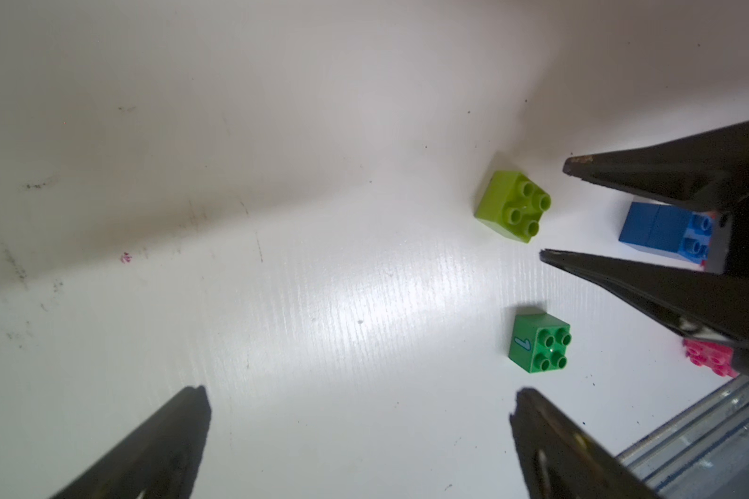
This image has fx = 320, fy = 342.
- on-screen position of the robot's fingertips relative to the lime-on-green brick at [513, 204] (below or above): below
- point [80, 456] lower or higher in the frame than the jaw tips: lower
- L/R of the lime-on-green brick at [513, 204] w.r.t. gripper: right
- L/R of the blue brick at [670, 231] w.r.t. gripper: right
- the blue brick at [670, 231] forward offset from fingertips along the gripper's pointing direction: 14 cm
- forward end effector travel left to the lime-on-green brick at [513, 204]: 11 cm
